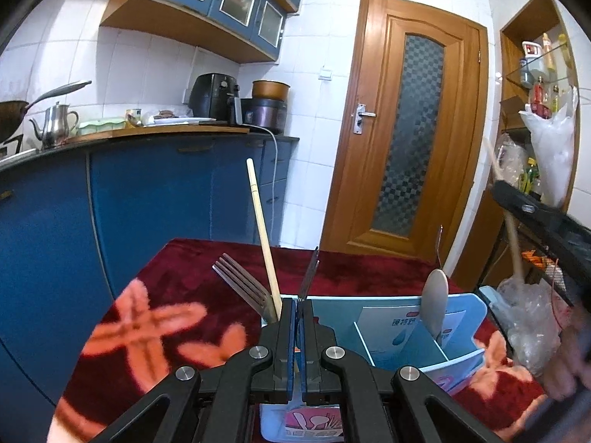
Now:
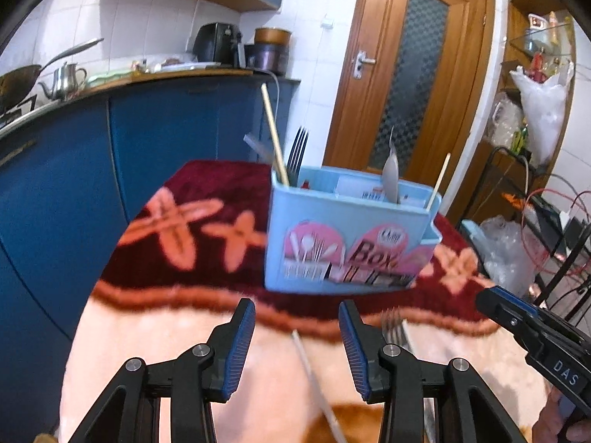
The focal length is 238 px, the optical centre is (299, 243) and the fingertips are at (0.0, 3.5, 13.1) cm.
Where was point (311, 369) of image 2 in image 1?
out of view
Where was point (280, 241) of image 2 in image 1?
[280, 410]
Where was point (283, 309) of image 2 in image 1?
out of view
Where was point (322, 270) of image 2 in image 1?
[337, 432]
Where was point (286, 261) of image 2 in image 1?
[289, 428]
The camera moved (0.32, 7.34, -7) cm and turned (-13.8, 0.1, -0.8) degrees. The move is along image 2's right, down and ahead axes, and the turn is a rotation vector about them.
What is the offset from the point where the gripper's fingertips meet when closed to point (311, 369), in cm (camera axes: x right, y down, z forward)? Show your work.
Match in image 1: out of view, so can't triangulate
Estimated depth ≈ 17.7 cm
Right of the camera ≈ 1.0 cm
Down from the camera ≈ 10.4 cm
From the fingertips = (right, down, depth) - fingertips = (1.0, 10.4, 17.7) - (0.0, 3.5, 13.1) = (1.0, 6.9, 4.6) cm
If I closed now, would that point be between the fingertips? no
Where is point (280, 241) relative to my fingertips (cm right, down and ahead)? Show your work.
Match in image 1: (280, 410)
Lens distortion: too large to triangulate
Estimated depth ≈ 20.5 cm
Right of the camera = (x - centre x) × depth / focal length = (280 - 299) × 20.5 / 238 = -1.6 cm
Down from the camera = (y - centre y) × depth / focal length = (241 - 243) × 20.5 / 238 = -0.2 cm
From the fingertips = (right, down, depth) - fingertips = (-1.6, -0.2, 20.5) - (0.0, 3.5, 13.1) = (-1.6, -3.7, 7.4) cm
If I closed now, would that point be between the fingertips? no
